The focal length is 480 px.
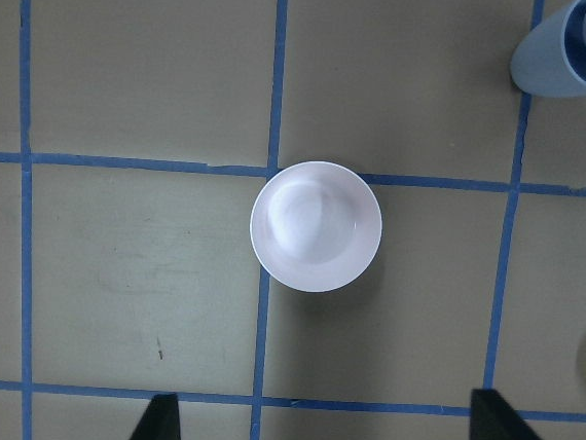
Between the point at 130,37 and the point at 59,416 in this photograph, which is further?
the point at 59,416

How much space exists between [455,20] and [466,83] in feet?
0.20

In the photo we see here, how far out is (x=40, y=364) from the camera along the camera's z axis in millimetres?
491

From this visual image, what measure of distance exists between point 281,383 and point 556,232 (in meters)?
0.32

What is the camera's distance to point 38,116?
46.3 centimetres

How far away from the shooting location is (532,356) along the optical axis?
1.642ft

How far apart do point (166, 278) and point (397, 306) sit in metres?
0.24

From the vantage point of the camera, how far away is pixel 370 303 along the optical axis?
19.31 inches

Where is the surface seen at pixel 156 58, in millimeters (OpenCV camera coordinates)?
(-131, -155, 459)

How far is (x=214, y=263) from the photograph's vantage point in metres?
0.48

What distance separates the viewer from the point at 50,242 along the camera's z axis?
1.564 ft

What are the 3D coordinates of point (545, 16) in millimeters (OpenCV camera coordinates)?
(241, -194, 462)

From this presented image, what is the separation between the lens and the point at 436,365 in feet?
1.64

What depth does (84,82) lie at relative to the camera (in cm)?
46.0

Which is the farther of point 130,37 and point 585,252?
point 585,252

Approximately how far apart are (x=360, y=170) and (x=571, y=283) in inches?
9.73

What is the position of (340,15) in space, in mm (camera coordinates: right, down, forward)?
(45, -194, 458)

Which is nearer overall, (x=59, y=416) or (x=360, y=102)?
(x=360, y=102)

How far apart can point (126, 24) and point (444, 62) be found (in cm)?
30.6

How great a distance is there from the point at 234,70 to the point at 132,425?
0.38 m

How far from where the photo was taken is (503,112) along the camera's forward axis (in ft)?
1.55
